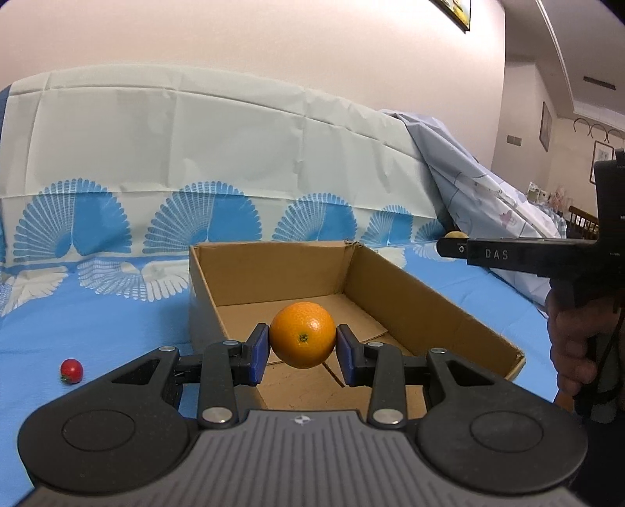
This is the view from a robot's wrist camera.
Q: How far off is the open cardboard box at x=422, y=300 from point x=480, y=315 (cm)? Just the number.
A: 33.1
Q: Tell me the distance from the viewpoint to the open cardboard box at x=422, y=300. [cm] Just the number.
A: 39.3
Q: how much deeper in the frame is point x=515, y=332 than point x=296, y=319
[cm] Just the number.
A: 40.1
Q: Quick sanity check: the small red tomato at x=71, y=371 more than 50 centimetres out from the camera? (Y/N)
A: N
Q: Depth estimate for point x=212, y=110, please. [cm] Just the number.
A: 55.1
